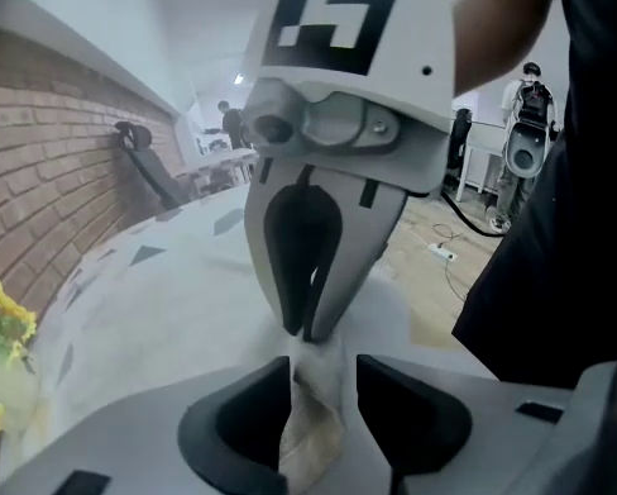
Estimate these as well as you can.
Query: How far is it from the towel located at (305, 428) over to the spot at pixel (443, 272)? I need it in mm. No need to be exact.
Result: Just about 1331 mm.
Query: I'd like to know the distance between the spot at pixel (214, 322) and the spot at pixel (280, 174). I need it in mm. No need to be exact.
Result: It comes to 136 mm.
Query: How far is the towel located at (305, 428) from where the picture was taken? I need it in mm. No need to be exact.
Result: Looks like 82 mm.
